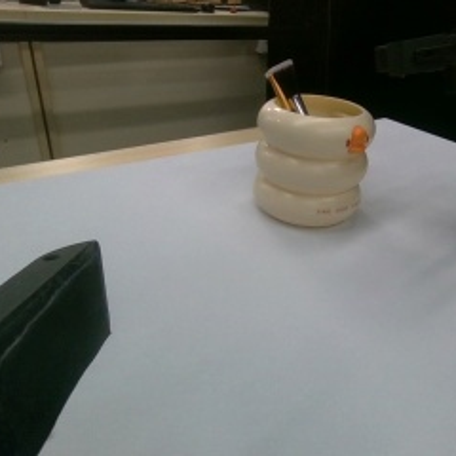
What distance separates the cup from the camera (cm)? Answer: 32.5
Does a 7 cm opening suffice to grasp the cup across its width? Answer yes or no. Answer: No
